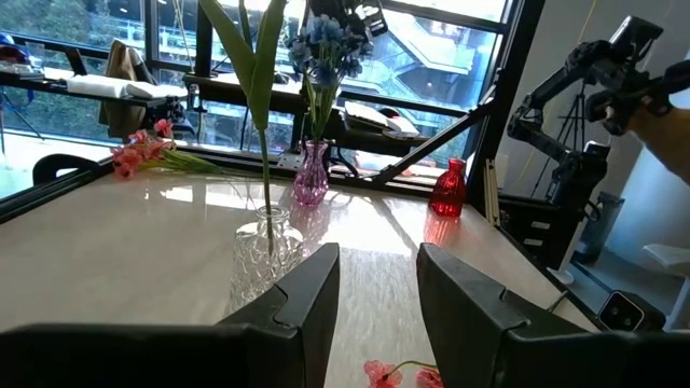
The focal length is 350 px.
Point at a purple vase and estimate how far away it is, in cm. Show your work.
Pixel: (313, 177)
Edge pixels: (309, 206), (315, 142)
Span in pixels = √((315 - 309)² + (206 - 142)²) = 64 px
Actual span ≈ 11.6 cm
Distance = focal length × actual span / span in pixels = 350 × 11.6 / 64 = 63.4 cm
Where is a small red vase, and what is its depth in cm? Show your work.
Pixel: (446, 199)
Edge pixels: (442, 215), (459, 160)
Span in pixels = √((459 - 442)² + (215 - 160)²) = 58 px
Actual span ≈ 11.8 cm
Distance = focal length × actual span / span in pixels = 350 × 11.8 / 58 = 71.2 cm
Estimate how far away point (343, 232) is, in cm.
56.3
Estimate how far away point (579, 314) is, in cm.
44.3
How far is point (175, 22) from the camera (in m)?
2.662
